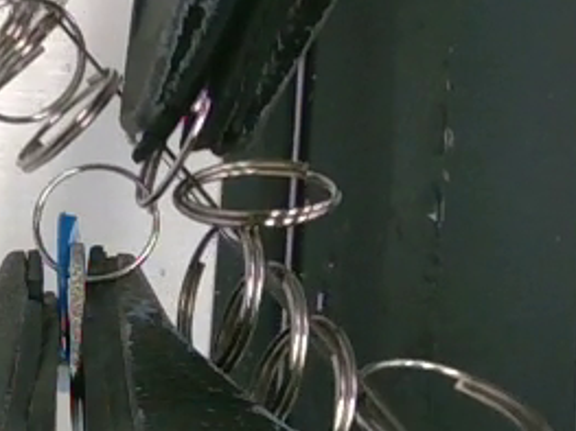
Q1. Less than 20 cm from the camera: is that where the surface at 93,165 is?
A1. No

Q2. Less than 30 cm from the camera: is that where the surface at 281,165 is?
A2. No

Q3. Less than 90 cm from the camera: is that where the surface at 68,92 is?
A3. Yes

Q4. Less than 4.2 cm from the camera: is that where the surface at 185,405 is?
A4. No

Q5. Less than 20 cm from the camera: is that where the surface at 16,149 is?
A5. No

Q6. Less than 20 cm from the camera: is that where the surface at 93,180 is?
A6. No

